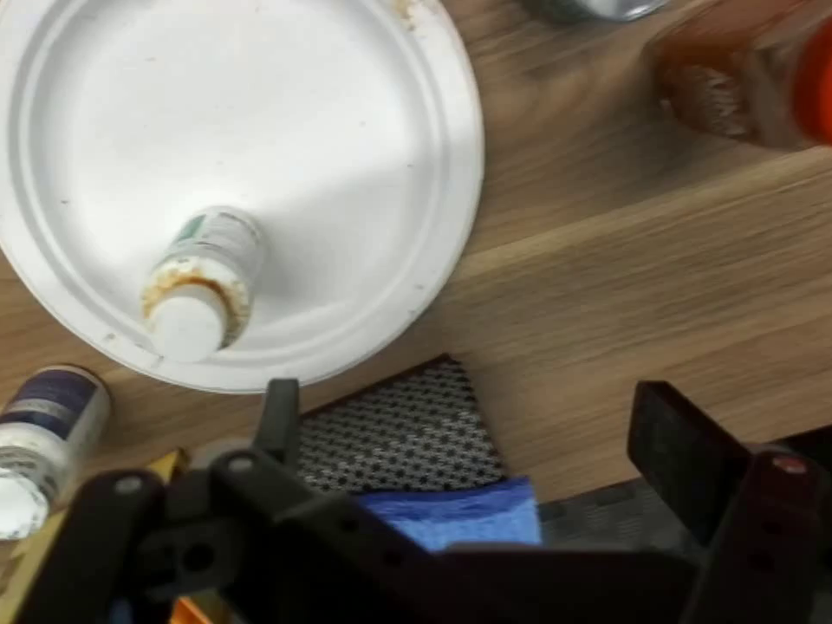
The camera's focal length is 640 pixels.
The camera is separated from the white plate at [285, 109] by 11 in.
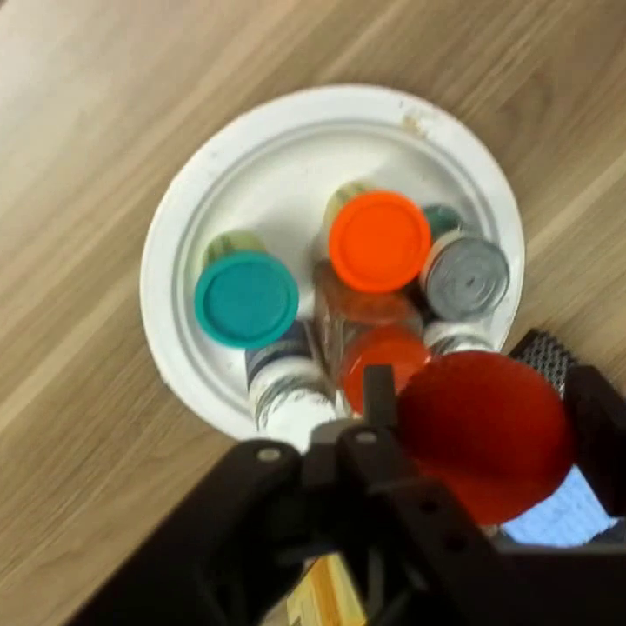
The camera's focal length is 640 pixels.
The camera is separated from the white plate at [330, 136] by 13 in.
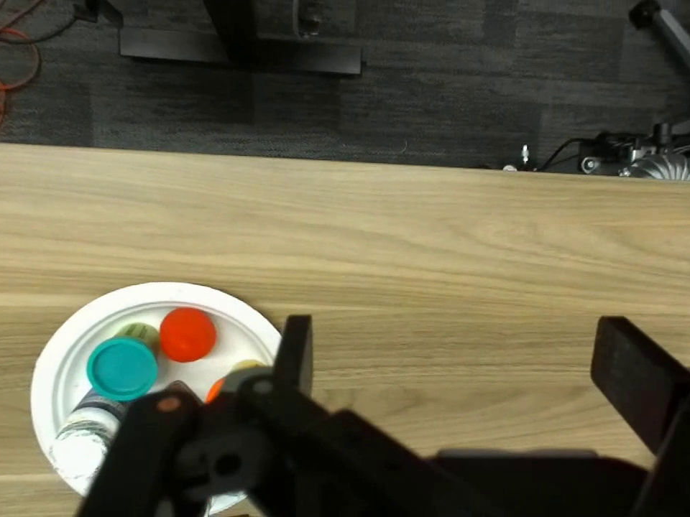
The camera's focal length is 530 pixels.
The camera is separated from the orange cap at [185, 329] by 17 in.
